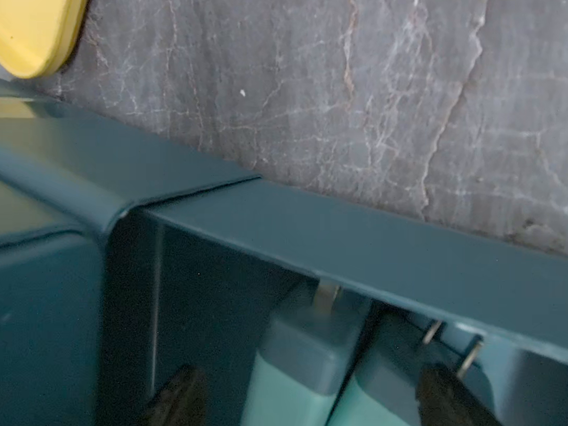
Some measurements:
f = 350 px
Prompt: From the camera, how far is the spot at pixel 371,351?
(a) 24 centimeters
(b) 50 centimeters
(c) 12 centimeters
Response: (c) 12 centimeters

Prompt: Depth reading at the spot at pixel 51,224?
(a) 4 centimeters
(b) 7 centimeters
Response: (b) 7 centimeters

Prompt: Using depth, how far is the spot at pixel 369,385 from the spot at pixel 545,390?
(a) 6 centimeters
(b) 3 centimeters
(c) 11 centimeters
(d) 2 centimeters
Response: (a) 6 centimeters

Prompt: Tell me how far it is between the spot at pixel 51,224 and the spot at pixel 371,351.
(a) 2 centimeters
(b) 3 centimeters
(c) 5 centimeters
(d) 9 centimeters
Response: (d) 9 centimeters

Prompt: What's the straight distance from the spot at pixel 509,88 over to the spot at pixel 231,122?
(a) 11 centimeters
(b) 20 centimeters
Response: (a) 11 centimeters

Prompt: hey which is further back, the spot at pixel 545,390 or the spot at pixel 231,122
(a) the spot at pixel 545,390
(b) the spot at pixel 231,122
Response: (b) the spot at pixel 231,122

